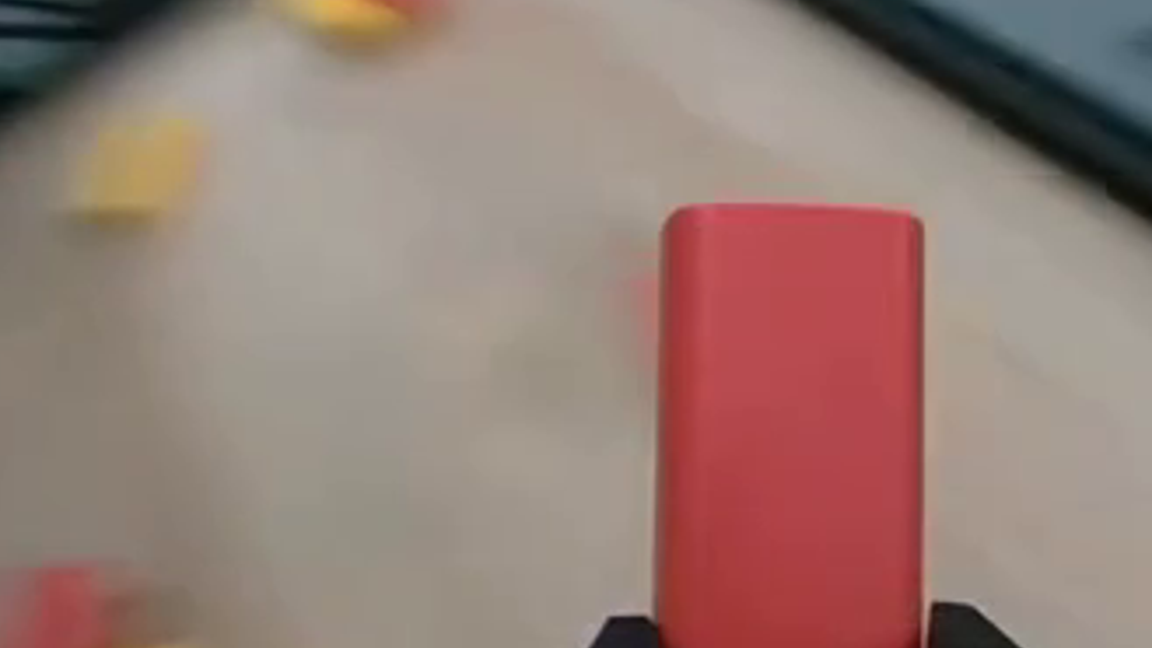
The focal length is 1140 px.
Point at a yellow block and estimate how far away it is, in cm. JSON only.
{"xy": [148, 155], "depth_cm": 55.6}
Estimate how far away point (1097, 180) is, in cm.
36.3
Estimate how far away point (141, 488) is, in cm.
42.7
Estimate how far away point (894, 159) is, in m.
0.401
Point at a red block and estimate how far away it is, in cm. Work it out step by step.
Position in the image: (793, 278)
Edges: (660, 625), (919, 625)
Apparent size = 919 - 660 = 259 px
Actual size ≈ 2.3 cm
Depth = focal length · actual size / apparent size = 1140 · 2.3 / 259 = 10.1 cm
